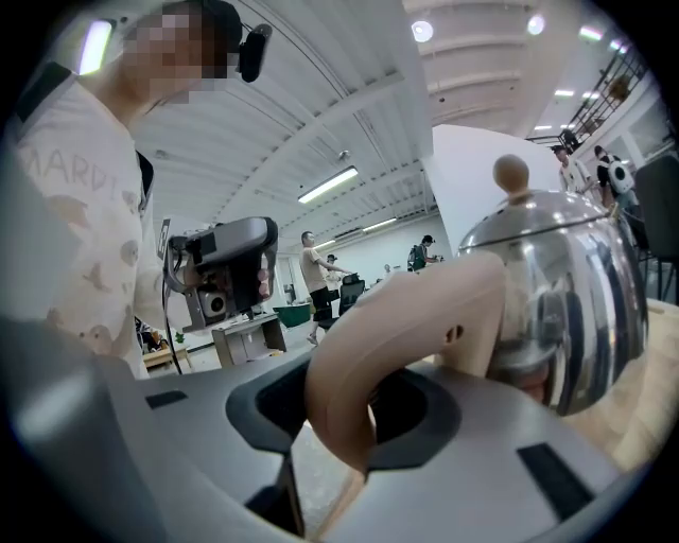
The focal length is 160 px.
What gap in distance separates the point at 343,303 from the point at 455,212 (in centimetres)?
239.6

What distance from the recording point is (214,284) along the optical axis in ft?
0.540

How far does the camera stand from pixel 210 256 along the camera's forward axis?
126mm

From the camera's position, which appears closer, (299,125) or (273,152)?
(299,125)

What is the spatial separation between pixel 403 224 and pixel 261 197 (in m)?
4.034

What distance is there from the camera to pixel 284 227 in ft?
14.812

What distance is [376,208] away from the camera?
4.477m

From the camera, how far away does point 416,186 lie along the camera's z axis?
352.3 centimetres

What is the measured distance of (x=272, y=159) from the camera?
1.867 metres

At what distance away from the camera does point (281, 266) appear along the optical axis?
4.846 meters

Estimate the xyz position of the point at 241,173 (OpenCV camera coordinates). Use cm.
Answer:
(-153.7, -149.8, 198.4)

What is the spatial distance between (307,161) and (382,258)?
3.698 m

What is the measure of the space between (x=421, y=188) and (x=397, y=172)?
1.286 meters

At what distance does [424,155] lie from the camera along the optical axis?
214.7 cm

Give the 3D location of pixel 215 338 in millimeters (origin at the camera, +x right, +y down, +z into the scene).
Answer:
(-1684, 901, 1720)

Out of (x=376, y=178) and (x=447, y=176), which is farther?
(x=376, y=178)

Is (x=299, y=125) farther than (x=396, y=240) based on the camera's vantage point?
No
